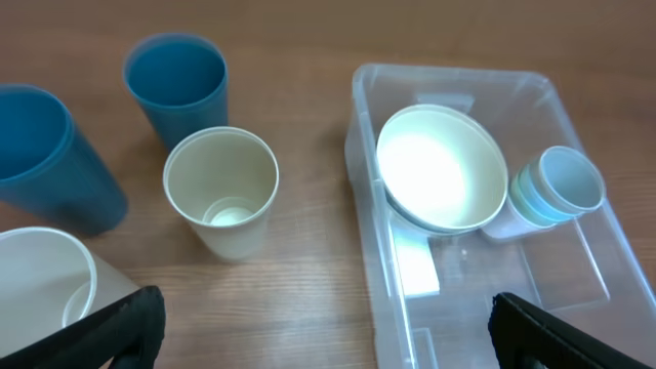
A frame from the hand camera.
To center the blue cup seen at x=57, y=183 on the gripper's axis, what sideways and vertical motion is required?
To center the blue cup seen at x=57, y=183 on the tool axis, the gripper moves 22.0 centimetres to the left and 4.4 centimetres down.
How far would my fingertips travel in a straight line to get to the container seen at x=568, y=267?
The distance separating the container seen at x=568, y=267 from the fingertips is 44.0 centimetres.
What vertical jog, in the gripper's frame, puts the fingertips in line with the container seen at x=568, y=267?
In the end effector's frame, the vertical correction needed to align with the container seen at x=568, y=267 is 20.0 centimetres down.
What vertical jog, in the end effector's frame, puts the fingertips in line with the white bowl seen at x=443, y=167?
The up/down offset of the white bowl seen at x=443, y=167 from the tool axis, in the tool frame, is 11.0 centimetres down.
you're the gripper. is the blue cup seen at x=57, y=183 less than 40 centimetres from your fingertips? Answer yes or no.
yes
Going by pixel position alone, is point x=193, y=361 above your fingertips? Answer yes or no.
No.
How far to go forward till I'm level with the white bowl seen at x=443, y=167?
The remaining forward travel before the fingers are even with the white bowl seen at x=443, y=167 is 35.8 centimetres.
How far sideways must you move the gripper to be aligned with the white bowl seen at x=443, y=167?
The lateral offset of the white bowl seen at x=443, y=167 from the gripper fingertips is 15.9 centimetres to the right.
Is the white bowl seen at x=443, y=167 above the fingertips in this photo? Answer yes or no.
Yes.
